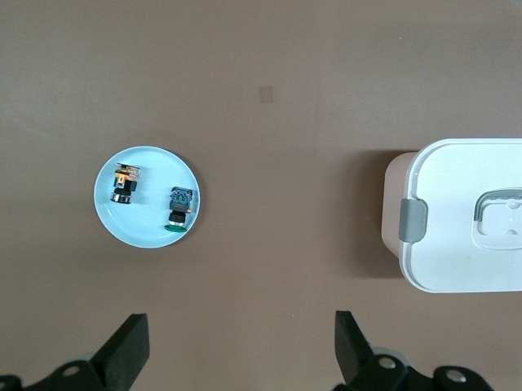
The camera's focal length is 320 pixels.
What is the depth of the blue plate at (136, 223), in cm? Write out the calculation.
Physical size: about 18.5 cm
Edges: (94, 197), (199, 197)
Size in the image = 199 - 94 = 105 px
Distance = focal length * physical size / size in the image = 320 * 18.5 / 105 = 56.4 cm
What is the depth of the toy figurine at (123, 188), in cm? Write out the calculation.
Physical size: about 6.6 cm
Edges: (121, 203), (128, 165)
Size in the image = sqrt((128 - 121)^2 + (203 - 165)^2) = 39 px
Distance = focal length * physical size / size in the image = 320 * 6.6 / 39 = 54.2 cm
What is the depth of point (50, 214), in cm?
57.1
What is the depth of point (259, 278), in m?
0.621
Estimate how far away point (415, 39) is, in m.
0.570
